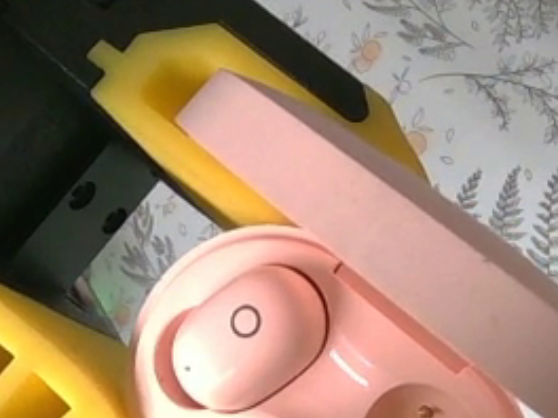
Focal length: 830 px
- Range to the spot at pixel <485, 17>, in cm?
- It's 39.5 cm away.
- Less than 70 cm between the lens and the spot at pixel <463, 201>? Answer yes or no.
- Yes
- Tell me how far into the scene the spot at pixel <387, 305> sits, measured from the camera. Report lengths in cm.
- About 10.4 cm.
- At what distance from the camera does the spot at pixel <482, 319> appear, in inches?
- It's about 2.6 in away.
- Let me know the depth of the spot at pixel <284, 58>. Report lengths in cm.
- 11.8 cm from the camera.
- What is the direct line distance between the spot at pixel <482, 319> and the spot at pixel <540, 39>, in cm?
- I'd say 33.9 cm.
